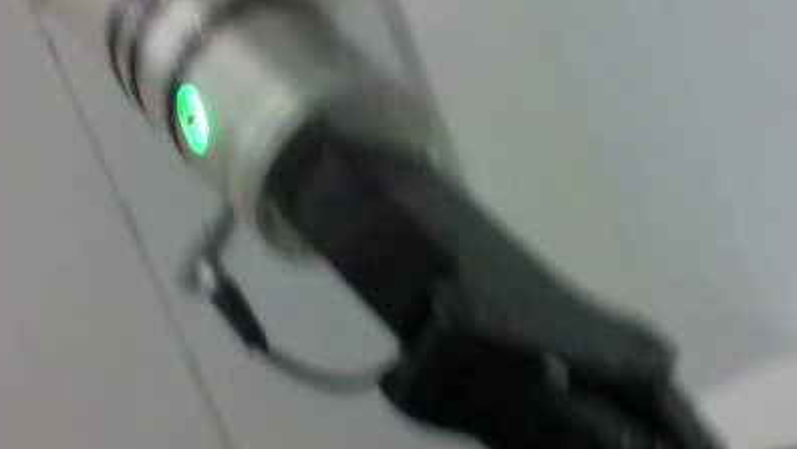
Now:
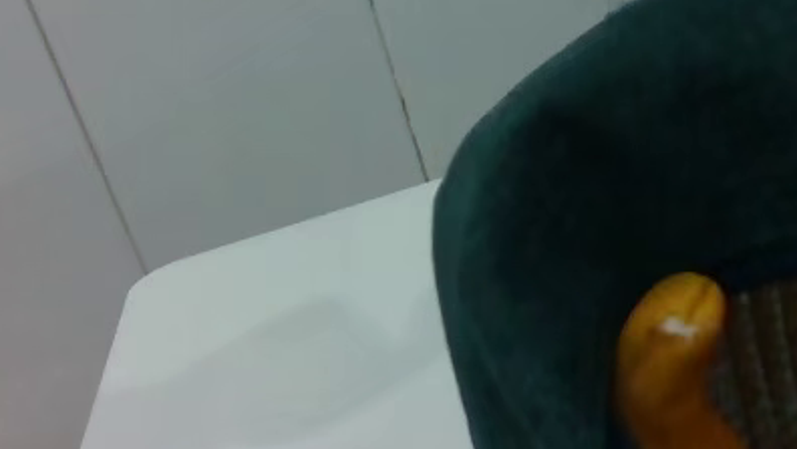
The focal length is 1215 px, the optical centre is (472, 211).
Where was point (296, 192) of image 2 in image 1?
out of view
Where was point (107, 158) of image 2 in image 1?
out of view
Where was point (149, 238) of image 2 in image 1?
out of view
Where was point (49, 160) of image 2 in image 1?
out of view
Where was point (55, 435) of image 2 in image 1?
out of view
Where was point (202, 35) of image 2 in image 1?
[39, 432]
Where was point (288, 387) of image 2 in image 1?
out of view
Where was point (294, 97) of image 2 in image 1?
out of view
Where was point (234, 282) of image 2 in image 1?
out of view
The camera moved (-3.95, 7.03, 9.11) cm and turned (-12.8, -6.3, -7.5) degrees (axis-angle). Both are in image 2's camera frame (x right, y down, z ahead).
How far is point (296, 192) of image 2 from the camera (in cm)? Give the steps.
Same point in image 1: out of view, so can't triangulate
Depth ≈ 139.9 cm
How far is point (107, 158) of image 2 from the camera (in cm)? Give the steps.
Same point in image 1: out of view, so can't triangulate
Depth ≈ 137.2 cm
